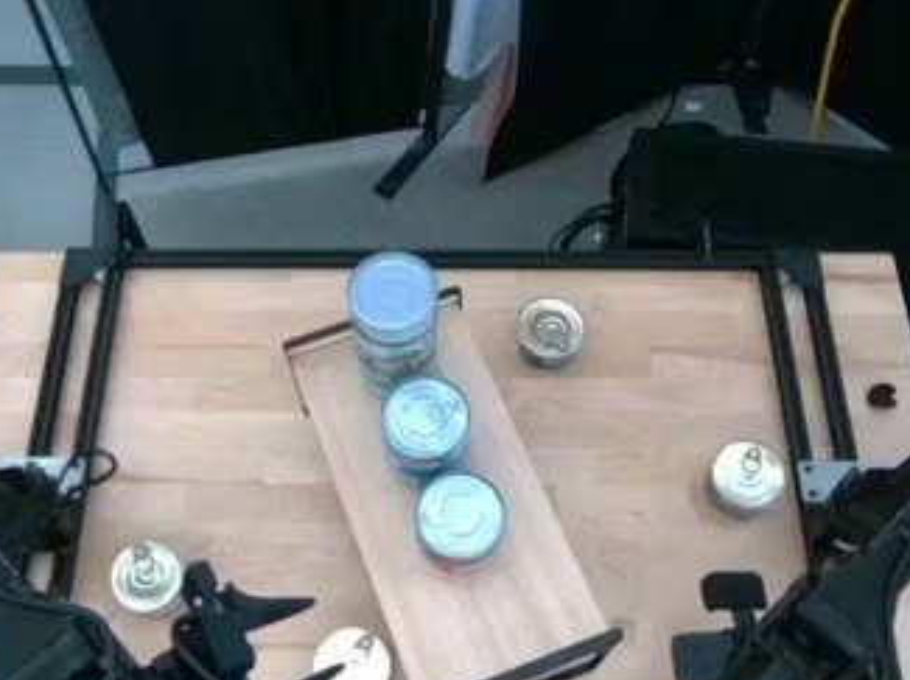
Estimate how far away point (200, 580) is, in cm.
72.4
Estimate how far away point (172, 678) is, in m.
0.674
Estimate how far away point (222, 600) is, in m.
0.740
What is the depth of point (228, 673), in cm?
63.9
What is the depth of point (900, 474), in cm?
84.1
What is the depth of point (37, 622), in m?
0.619
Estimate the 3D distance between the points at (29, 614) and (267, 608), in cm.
19.1
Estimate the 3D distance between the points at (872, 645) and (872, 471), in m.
0.264
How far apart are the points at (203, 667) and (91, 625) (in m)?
0.085
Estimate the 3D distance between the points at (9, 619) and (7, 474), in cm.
31.5
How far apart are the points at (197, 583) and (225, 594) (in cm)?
2.7
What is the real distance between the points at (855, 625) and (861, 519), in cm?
22.7
